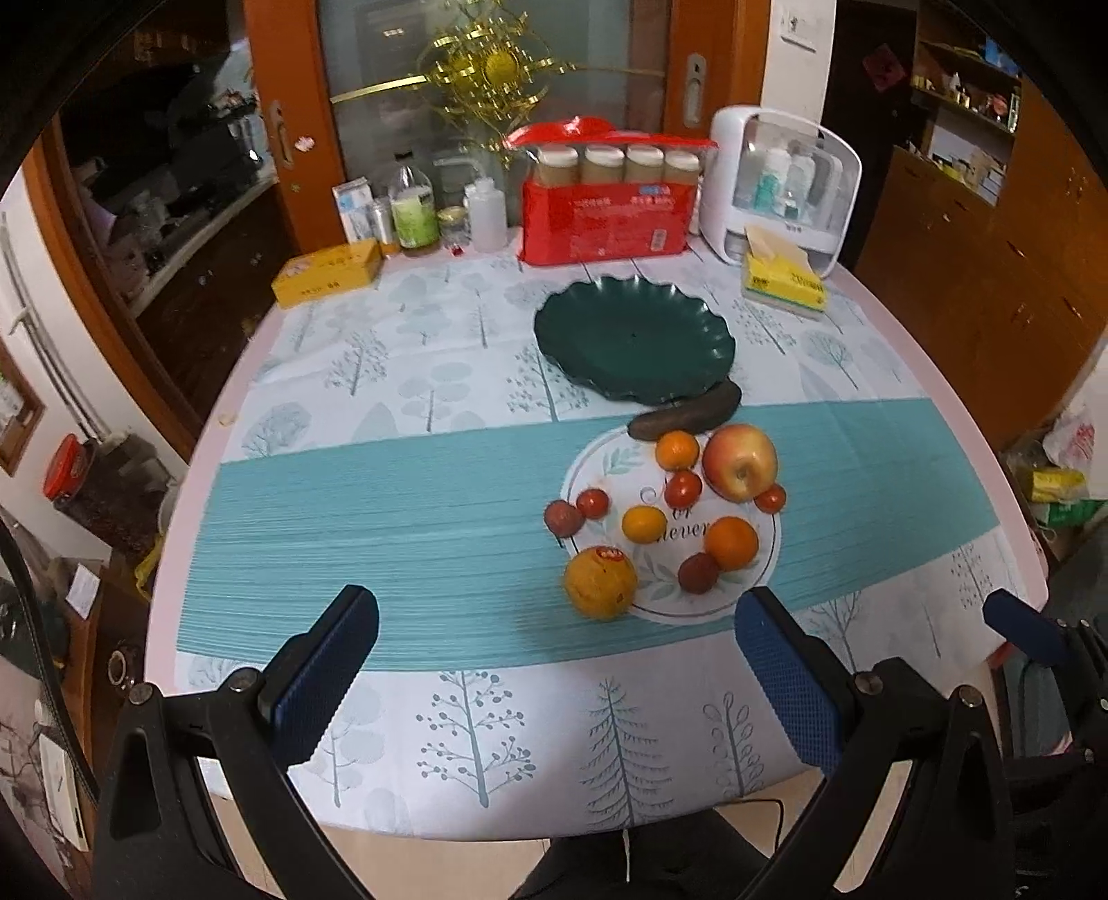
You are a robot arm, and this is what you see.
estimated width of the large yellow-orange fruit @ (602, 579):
5.6 cm
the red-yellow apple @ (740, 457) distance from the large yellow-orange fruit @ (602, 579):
17.6 cm
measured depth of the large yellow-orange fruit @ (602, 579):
31.4 cm
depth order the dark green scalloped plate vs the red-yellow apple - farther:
the dark green scalloped plate
